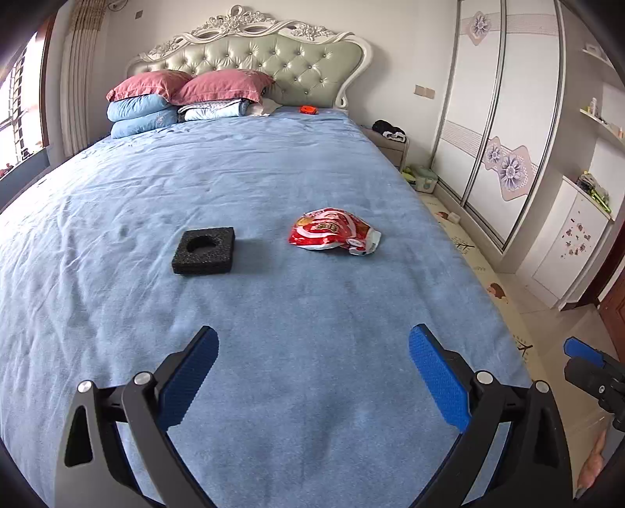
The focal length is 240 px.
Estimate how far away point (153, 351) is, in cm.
16.6
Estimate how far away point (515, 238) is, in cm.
101.7
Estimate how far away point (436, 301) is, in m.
0.252
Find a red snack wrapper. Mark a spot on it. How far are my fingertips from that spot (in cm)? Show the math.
Where the fingertips would meet: pixel (313, 324), depth: about 13.1 cm
Red snack wrapper: pixel (332, 231), depth: about 29.1 cm
Ahead = object depth - fingertip depth = 29.1 - 13.1 = 16.0 cm
Right of the fingertips: about 2.3 cm
Down from the fingertips: about -7.2 cm
Total distance = sqrt(ahead^2 + right^2 + down^2) = sqrt(16.0^2 + 2.3^2 + (-7.2)^2) = 17.7 cm
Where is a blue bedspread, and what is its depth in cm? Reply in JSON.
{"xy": [274, 176], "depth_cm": 47.0}
